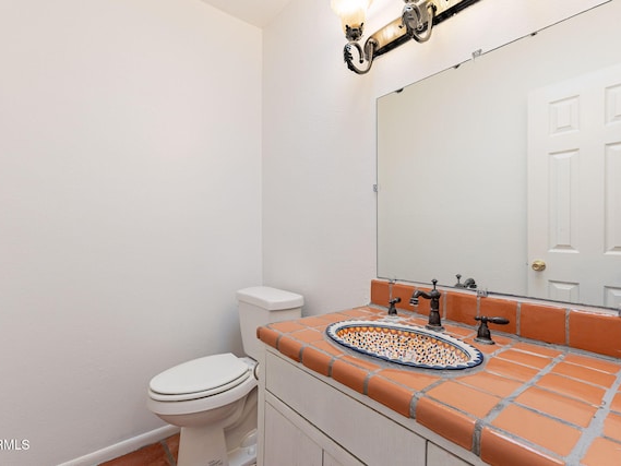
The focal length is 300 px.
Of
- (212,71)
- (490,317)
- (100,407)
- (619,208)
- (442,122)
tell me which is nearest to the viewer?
(619,208)

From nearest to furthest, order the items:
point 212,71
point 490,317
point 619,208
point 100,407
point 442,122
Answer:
point 619,208 → point 490,317 → point 442,122 → point 100,407 → point 212,71

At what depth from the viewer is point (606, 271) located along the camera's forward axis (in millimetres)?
749

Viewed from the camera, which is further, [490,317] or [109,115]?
[109,115]

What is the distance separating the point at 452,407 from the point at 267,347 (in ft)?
1.83

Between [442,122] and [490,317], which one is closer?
[490,317]

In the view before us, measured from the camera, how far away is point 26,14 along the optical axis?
4.03ft

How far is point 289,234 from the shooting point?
68.0 inches

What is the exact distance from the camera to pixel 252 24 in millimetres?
1904

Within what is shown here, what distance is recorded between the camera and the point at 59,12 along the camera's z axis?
130 centimetres

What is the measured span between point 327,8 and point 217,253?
1410 mm

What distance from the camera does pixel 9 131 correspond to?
120 cm

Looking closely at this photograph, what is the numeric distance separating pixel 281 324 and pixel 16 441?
4.30 feet

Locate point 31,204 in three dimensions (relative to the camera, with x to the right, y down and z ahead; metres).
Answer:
(-1.20, -0.12, 1.24)

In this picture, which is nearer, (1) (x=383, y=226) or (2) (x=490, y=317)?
(2) (x=490, y=317)

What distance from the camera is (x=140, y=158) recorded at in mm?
1515

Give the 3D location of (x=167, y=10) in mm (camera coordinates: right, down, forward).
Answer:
(-772, -1199, 1588)

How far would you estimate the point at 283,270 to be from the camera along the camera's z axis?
5.82ft

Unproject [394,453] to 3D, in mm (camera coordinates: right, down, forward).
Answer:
(156, 413, 569)

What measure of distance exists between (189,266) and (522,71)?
5.41 ft

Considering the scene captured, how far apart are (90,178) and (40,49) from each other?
57cm

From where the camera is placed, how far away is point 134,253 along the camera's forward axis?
59.1 inches

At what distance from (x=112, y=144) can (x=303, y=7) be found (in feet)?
4.01
